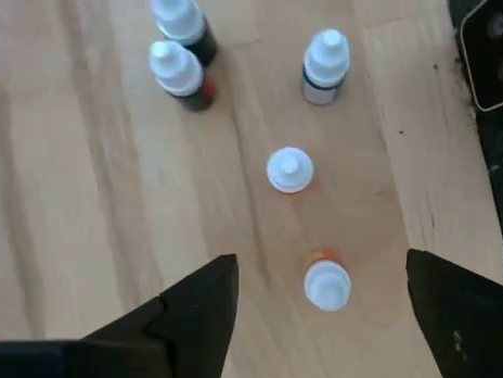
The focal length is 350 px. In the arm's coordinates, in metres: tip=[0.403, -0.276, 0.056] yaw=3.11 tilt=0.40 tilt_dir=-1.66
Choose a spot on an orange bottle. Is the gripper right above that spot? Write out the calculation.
Orange bottle: pixel (324, 280)
Going straight down, the gripper lands at: (306, 245)
Offset right in the image ≈ 0.004 m
Offset up in the image ≈ -0.010 m
Image right, in the arm's axes = (cos(yaw), sin(yaw)) = (cos(3.11), sin(3.11)) = (-1.000, 0.032)
Image up, in the arm's axes = (-sin(yaw), cos(yaw)) = (-0.032, -1.000)
Move = offset right × image right + offset up × image up = 0.004 × (-1.000, 0.032) + (-0.010) × (-0.032, -1.000) = (-0.004, 0.010) m
Target = tip + move = (0.403, -0.276) + (-0.004, 0.010) = (0.399, -0.266) m
Distance to move = √((-0.004)² + 0.010²) = 0.011 m
Lined up (within 0.02 m)? 0.011 < 0.02, so yes
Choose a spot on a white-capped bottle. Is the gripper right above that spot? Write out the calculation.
White-capped bottle: pixel (288, 171)
Going straight down, the gripper lands at: (306, 245)
Offset right in the image ≈ -0.009 m
Offset up in the image ≈ 0.029 m
Image right, in the arm's axes = (cos(yaw), sin(yaw)) = (cos(3.11), sin(3.11)) = (-1.000, 0.032)
Image up, in the arm's axes = (-sin(yaw), cos(yaw)) = (-0.032, -1.000)
Move = offset right × image right + offset up × image up = -0.009 × (-1.000, 0.032) + 0.029 × (-0.032, -1.000) = (0.008, -0.029) m
Target = tip + move = (0.403, -0.276) + (0.008, -0.029) = (0.411, -0.305) m
Distance to move = √(0.008² + (-0.029)²) = 0.030 m
Lined up (within 0.02 m)? 0.030 ≥ 0.02, so no
